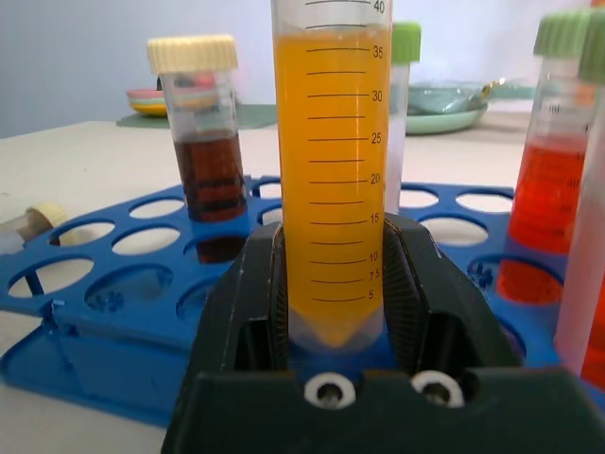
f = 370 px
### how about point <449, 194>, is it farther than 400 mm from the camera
No.

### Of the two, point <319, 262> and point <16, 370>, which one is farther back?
point <16, 370>

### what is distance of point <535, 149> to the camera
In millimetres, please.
127

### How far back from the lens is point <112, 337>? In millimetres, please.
115

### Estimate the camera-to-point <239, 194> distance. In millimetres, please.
179

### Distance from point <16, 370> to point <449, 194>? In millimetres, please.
205

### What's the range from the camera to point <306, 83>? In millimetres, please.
88

